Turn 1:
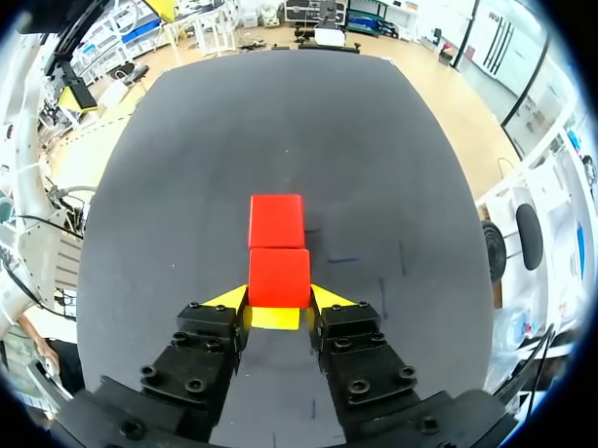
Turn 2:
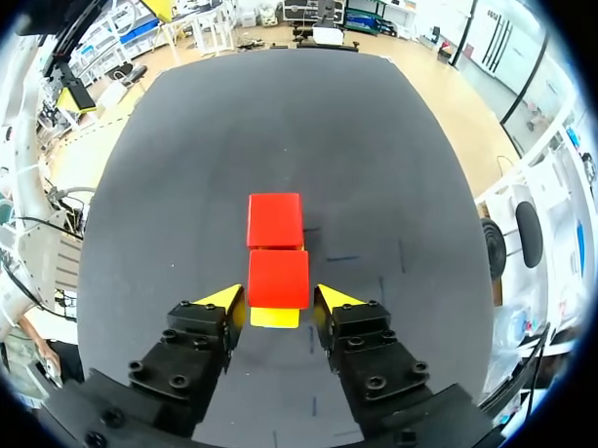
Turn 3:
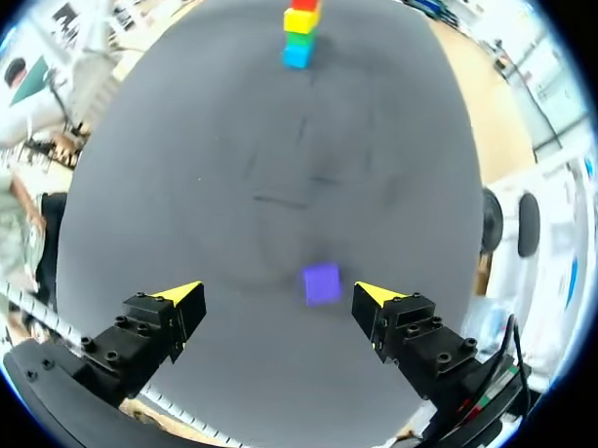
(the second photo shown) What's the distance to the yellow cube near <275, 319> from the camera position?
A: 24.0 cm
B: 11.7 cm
B
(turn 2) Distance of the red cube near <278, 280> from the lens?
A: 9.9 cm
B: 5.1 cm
A
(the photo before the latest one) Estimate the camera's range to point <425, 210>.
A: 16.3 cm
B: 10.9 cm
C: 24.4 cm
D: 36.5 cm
C
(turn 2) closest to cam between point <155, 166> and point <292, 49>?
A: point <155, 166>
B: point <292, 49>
A
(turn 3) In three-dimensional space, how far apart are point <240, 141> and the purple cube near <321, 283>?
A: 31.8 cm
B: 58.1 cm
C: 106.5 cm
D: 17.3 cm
D
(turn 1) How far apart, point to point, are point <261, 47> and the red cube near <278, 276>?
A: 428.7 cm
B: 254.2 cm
B
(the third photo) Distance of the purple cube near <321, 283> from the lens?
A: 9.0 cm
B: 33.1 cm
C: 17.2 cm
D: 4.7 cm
C
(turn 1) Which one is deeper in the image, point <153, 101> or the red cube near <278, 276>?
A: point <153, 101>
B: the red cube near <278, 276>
A
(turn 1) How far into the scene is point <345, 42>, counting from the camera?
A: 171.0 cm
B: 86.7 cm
A
